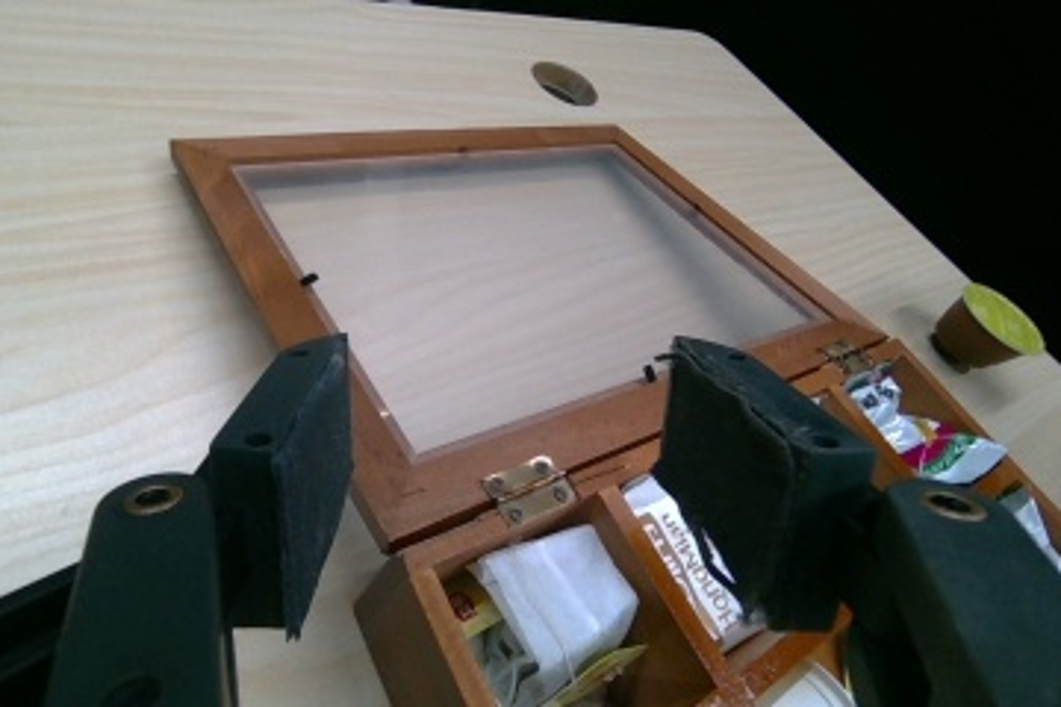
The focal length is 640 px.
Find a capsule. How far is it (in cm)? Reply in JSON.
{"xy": [988, 325], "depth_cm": 36.8}
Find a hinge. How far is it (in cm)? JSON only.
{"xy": [529, 484], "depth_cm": 17.5}
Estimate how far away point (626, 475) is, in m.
0.188
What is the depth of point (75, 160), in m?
0.252
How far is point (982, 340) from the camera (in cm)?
37.0
